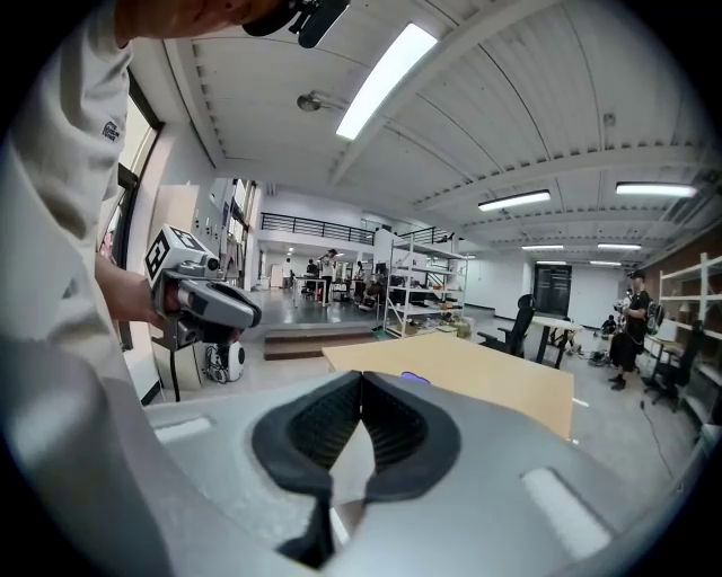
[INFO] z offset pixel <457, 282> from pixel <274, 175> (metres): 1.7
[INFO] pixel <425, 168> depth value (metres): 2.3
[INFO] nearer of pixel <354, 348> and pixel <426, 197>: pixel <354, 348>
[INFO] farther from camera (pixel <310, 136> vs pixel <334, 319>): pixel <334, 319>
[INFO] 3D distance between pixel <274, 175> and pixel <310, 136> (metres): 1.0
